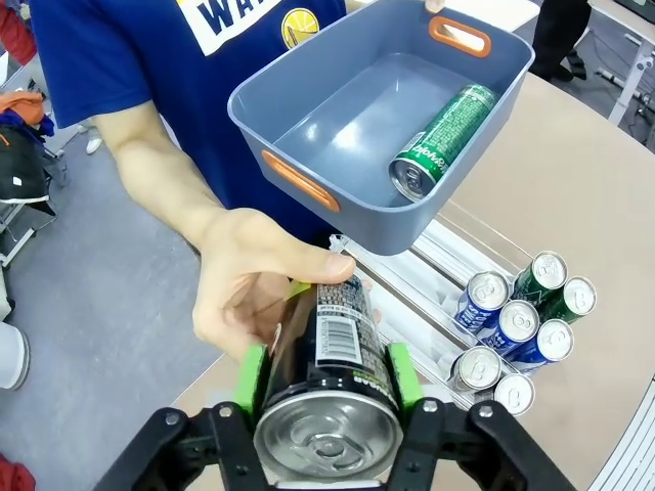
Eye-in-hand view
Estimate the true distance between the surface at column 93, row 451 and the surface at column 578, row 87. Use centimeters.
They're about 351.8 centimeters apart.

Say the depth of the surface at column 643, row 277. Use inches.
19.8 inches.

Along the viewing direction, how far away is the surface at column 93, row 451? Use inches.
51.3 inches.

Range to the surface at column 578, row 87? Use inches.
75.0 inches, roughly.

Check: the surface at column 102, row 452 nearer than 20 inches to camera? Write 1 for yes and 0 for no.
0

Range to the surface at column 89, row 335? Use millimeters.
About 1589 millimeters.

